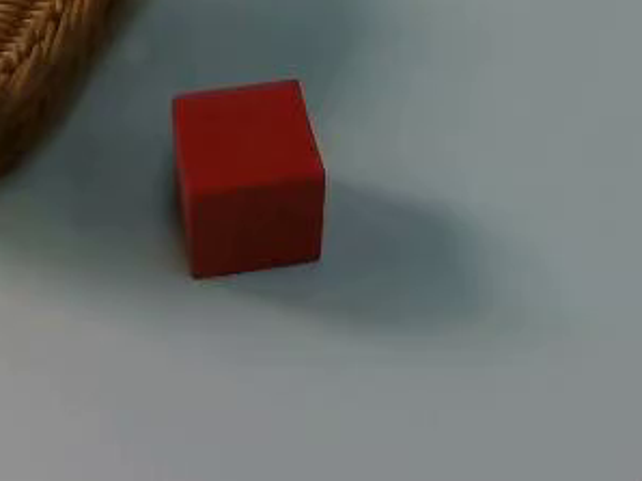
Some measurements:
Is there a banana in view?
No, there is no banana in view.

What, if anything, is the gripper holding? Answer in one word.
Nothing

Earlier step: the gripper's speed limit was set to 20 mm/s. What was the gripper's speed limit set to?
20 mm/s

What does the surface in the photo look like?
It is a plain, smooth, pale grey-blue surface.

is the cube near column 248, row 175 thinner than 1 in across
no

